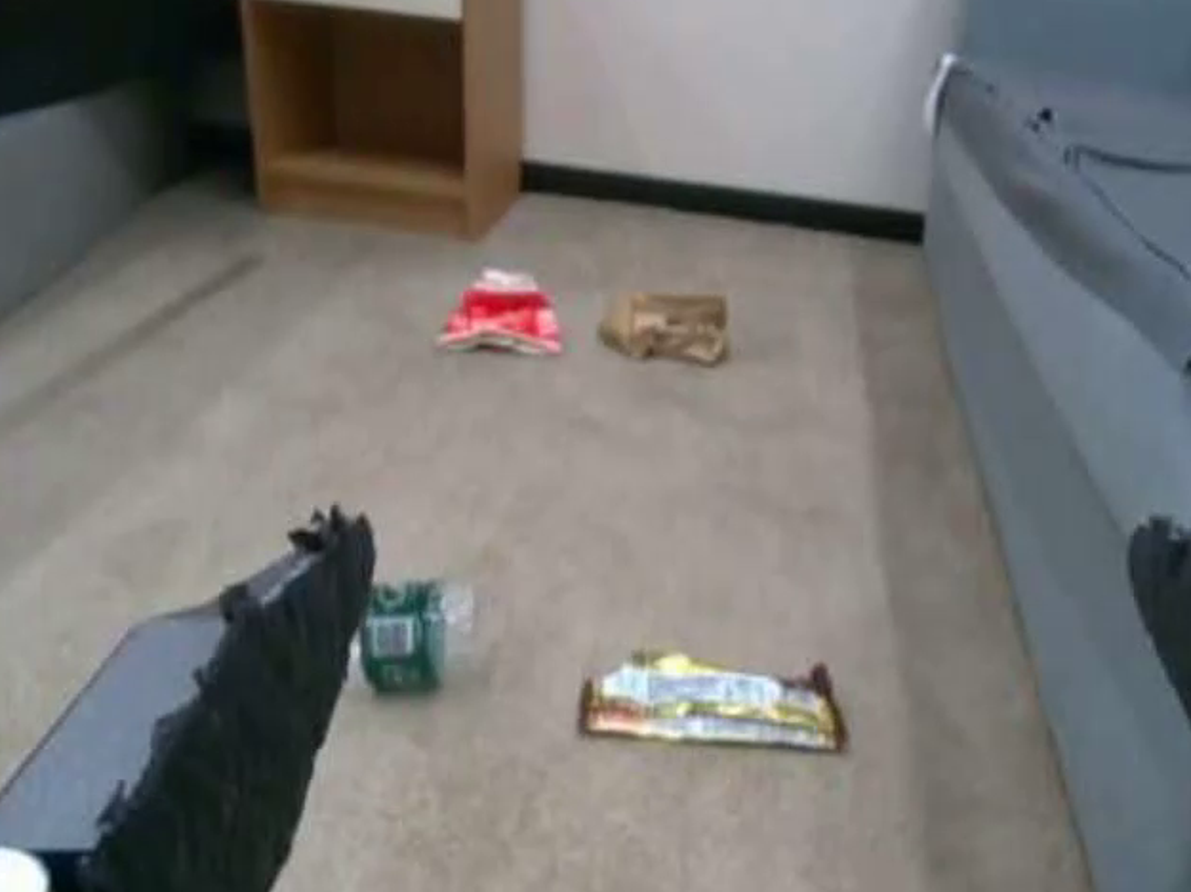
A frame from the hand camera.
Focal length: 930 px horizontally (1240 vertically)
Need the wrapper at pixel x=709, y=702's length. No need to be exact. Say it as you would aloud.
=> Twenty-one centimetres
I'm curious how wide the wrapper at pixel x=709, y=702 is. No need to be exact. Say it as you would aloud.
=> Six centimetres
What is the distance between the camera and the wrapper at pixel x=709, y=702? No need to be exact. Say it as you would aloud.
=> Seventy-six centimetres
